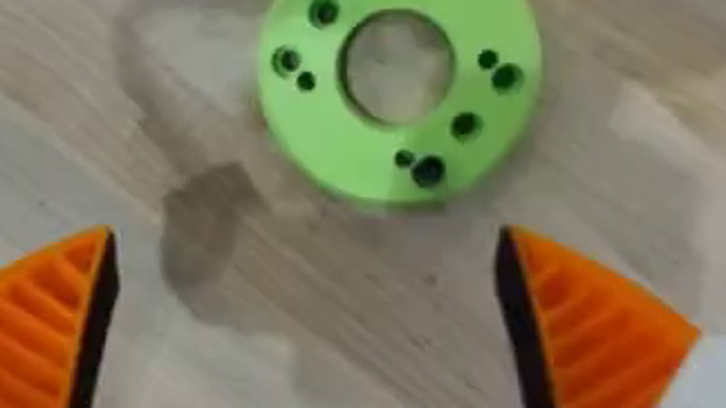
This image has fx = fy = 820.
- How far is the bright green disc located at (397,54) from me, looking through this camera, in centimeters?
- Estimated at 27.8cm.
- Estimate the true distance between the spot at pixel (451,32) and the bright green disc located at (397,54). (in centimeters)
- It comes to 2.6cm.
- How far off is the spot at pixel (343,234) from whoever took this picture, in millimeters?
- It's 292mm away.
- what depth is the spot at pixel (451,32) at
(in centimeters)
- Roughly 25.7cm.
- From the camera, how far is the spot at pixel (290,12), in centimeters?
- 25.8cm, roughly.
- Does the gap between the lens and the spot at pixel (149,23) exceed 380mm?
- no
